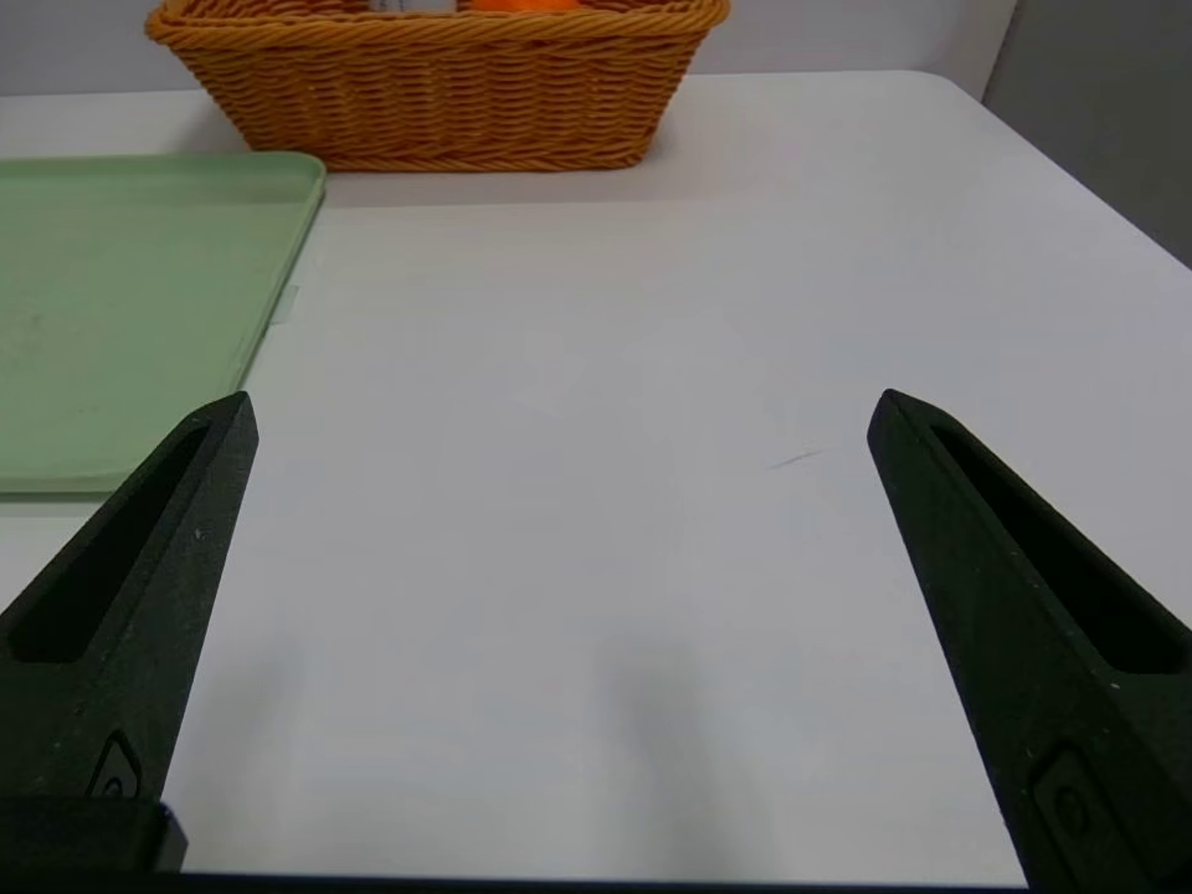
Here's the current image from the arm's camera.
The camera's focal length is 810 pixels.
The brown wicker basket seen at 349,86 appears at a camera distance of 16.1 inches.
